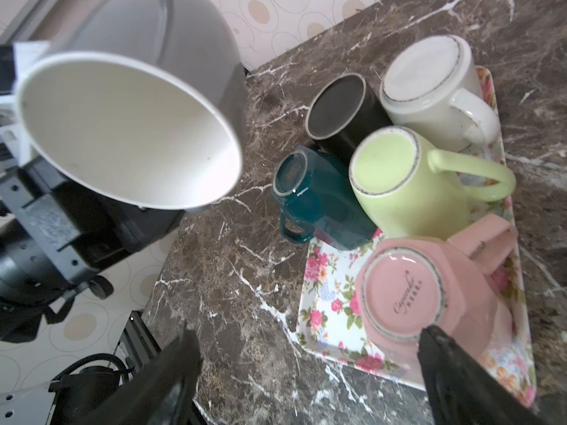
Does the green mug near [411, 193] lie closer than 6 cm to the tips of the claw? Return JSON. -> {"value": false}
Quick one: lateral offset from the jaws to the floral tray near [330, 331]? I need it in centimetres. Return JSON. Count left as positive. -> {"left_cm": -2.1}
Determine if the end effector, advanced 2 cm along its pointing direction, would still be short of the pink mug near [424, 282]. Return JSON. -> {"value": true}
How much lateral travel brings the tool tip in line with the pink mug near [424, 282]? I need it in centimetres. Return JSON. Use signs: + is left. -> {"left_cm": -6.0}
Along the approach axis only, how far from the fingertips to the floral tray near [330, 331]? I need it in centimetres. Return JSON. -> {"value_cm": 12.7}
